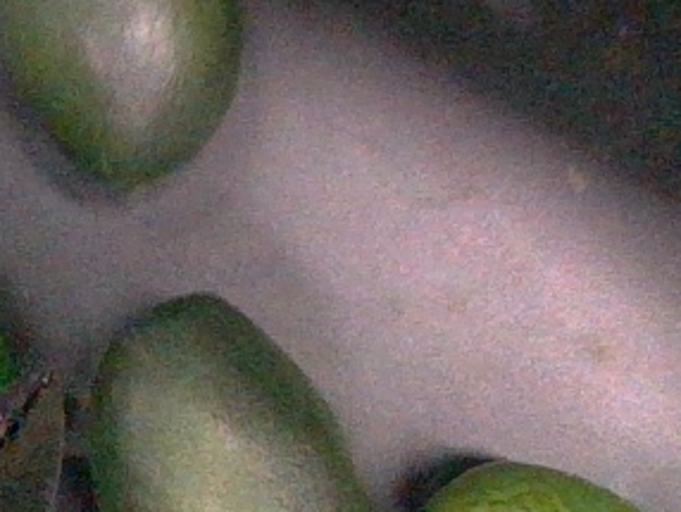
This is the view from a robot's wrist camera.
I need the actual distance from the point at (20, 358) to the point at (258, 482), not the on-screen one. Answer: A straight line from the point at (20, 358) to the point at (258, 482) would be 3.1 inches long.
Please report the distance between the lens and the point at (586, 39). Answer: The estimated depth of the point at (586, 39) from the camera is 10.1 inches.
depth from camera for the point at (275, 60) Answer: The z-distance from the camera to the point at (275, 60) is 9.7 inches.
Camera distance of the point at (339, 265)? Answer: From the lens, the point at (339, 265) is about 9.7 inches away.
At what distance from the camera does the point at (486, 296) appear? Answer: The point at (486, 296) sits 9.8 inches from the camera.
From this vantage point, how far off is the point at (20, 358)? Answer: Along the camera's viewing axis, the point at (20, 358) is 9.4 inches out.
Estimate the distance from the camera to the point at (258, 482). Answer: Seen from the camera, the point at (258, 482) lies at a depth of 7.7 inches.
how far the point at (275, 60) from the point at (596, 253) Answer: The point at (275, 60) and the point at (596, 253) are 3.9 inches apart.
